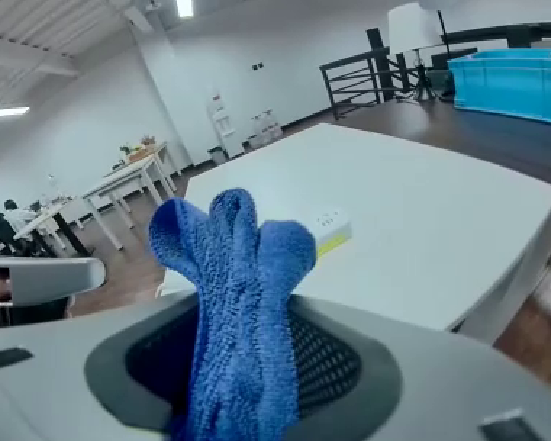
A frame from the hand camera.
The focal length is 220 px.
(1) Which one's further back, the blue cloth at [235, 276] or the power strip at [335, 228]?
Solution: the power strip
(2) Which one's further back, the spot at [115, 279] or the spot at [44, 170]?
Solution: the spot at [44, 170]
(3) Which one's further back, the spot at [284, 150] or the spot at [303, 193]?
Solution: the spot at [284, 150]
(4) Which one's further back, the spot at [137, 196] or the spot at [369, 171]?
Solution: the spot at [137, 196]
(5) What is the true 3D distance from the blue cloth at [235, 276] to the spot at [303, 193]?
Solution: approximately 37 cm
(6) What's the camera's distance to the spot at [142, 189]?
Solution: approximately 359 cm
